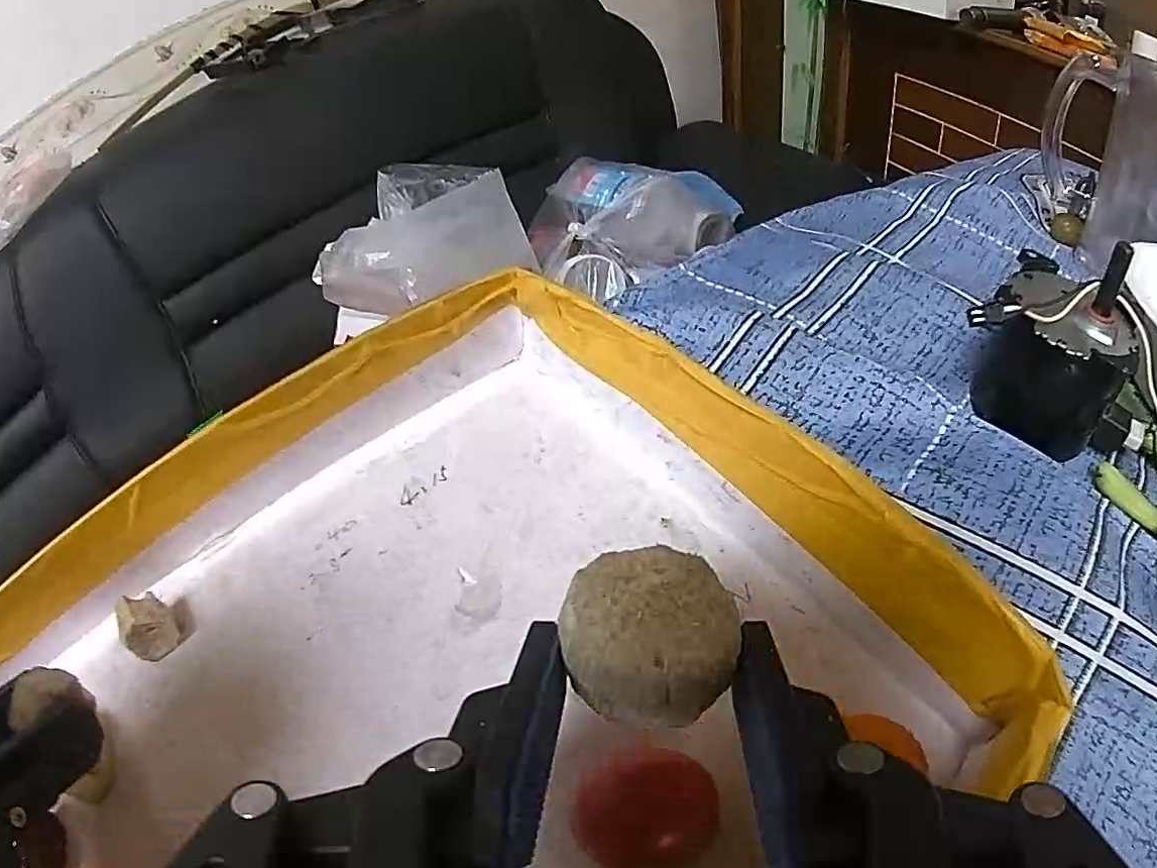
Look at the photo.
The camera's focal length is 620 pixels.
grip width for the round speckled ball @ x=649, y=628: 3.1 cm
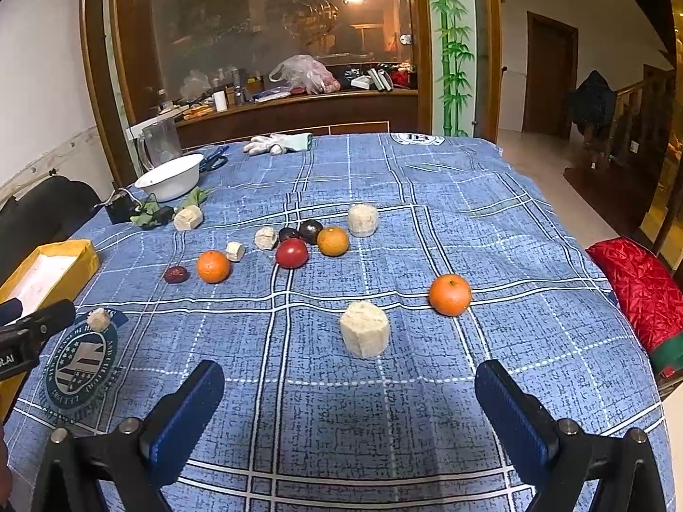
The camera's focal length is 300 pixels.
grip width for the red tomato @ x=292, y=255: 3.2 cm
